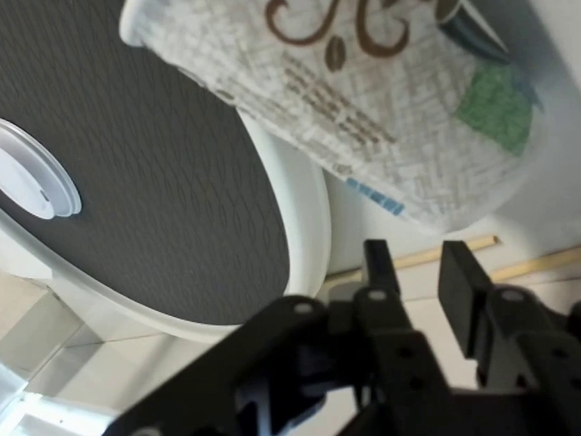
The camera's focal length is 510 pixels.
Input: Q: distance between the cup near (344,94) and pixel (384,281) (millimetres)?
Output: 51mm.
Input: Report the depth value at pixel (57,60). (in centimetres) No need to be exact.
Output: 29cm.
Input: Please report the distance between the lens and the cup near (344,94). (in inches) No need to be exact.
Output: 5in.
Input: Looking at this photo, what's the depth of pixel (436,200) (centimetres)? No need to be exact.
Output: 15cm.
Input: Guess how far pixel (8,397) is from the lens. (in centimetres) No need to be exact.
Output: 77cm.
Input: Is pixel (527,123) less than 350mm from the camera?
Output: Yes.
